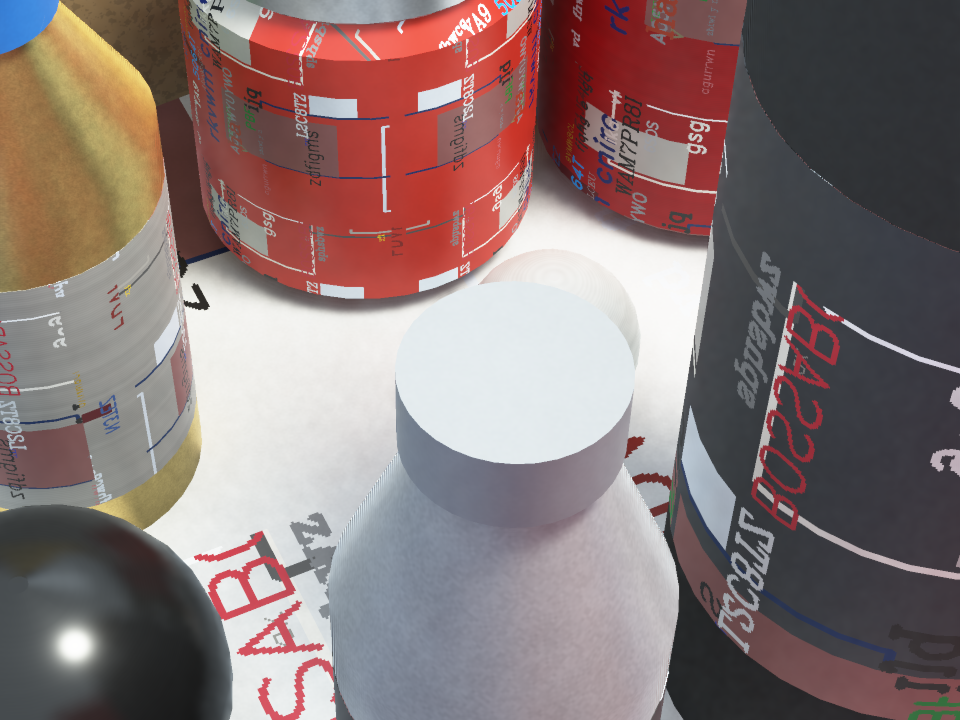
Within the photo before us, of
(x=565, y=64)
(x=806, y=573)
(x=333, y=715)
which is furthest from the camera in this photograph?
(x=565, y=64)

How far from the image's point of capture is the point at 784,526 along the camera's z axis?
0.321 meters

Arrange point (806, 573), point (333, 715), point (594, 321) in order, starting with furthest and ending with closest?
point (333, 715) → point (806, 573) → point (594, 321)

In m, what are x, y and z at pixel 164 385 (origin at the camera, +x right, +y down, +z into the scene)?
(-0.064, 0.005, 0.395)

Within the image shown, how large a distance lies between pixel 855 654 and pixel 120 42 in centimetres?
25.1

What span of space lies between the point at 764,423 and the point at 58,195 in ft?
0.424

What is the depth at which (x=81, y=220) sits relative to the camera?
0.346 meters

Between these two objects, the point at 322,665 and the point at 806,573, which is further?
the point at 322,665

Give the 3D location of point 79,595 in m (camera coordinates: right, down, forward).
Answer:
(-0.067, 0.040, 0.328)

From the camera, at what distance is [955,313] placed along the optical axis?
0.268 metres

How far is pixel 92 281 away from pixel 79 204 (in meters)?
0.019

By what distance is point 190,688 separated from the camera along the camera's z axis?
1.102ft

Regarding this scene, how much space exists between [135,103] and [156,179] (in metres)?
0.015

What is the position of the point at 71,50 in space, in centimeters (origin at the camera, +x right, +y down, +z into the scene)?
(-7.2, -5.4, 34.2)

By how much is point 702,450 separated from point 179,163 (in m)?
0.202

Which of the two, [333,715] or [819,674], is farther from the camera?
[333,715]

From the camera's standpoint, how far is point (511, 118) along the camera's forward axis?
1.432 feet

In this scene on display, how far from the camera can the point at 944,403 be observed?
11.08 inches

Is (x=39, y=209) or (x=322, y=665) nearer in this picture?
(x=39, y=209)

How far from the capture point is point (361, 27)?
39.9 centimetres

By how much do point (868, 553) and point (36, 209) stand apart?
15.4 cm

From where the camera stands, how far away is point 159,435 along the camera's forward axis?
402 mm

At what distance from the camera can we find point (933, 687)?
336mm
